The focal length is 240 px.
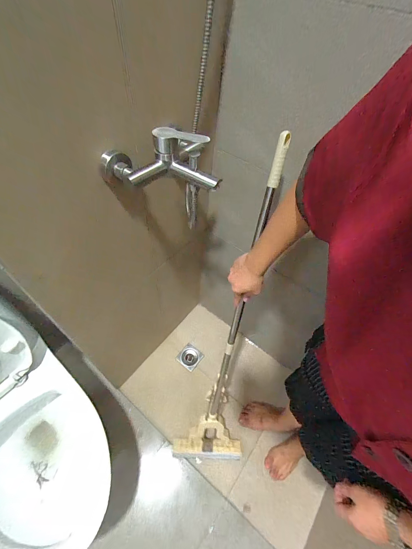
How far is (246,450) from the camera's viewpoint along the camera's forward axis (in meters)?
1.018

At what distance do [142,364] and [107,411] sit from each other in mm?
235

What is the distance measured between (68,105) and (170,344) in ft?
3.351

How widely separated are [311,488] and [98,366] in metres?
0.968

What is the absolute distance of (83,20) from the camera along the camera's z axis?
367mm

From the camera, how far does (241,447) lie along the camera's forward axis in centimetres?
101.8

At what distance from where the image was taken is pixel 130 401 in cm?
108.7

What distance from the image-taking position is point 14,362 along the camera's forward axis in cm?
67.1

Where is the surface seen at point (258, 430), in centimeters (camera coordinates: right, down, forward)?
(23.0, 68.8, 107.0)

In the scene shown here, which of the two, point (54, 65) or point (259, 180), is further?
point (259, 180)

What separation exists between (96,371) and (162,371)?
0.296 m

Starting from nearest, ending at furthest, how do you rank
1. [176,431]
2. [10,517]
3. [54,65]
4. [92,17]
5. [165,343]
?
[92,17]
[54,65]
[10,517]
[176,431]
[165,343]

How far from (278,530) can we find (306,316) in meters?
0.760

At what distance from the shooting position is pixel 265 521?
876 mm

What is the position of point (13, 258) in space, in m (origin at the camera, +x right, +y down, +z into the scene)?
(-0.671, -0.055, 0.846)

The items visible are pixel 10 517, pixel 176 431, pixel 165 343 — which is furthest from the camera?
pixel 165 343

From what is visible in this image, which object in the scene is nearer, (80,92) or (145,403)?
(80,92)

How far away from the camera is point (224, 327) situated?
132.4 centimetres

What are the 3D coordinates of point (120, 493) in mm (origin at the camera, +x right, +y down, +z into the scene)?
(-322, 827, 918)

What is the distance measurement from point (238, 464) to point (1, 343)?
0.936 meters

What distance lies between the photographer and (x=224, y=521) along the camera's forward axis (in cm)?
95.4

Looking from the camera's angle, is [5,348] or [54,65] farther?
[5,348]

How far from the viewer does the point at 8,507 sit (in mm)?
640
